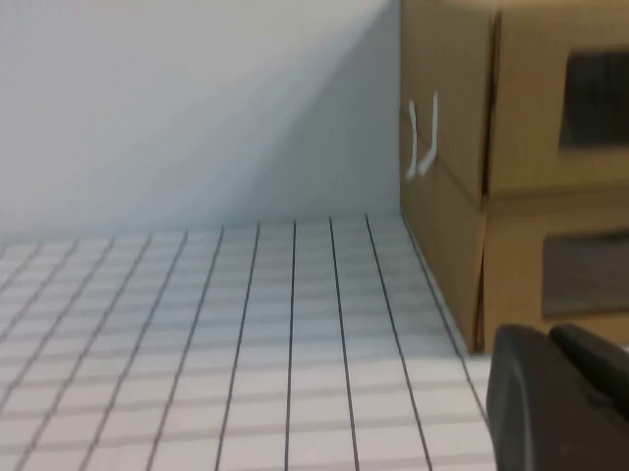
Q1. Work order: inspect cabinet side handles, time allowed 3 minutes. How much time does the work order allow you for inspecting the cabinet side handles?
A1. The work order allows 3 minutes.

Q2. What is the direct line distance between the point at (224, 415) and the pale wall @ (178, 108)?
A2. 40.4 cm

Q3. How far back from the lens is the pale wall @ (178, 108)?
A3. 71.5 cm

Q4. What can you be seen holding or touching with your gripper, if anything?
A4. Nothing that can be seen

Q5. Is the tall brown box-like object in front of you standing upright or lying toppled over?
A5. It is standing upright.

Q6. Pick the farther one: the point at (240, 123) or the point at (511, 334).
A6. The point at (240, 123)

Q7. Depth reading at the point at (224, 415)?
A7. 45.2 cm

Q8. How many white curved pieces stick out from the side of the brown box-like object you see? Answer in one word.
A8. Two

